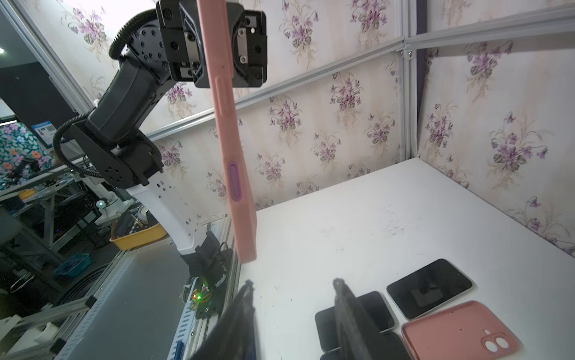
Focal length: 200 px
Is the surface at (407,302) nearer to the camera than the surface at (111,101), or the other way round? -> surface at (111,101)
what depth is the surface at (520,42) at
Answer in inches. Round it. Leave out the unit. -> 17
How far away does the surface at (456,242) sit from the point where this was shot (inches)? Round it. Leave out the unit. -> 19
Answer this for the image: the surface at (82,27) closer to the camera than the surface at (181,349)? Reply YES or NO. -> NO
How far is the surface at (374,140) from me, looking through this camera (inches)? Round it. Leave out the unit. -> 32
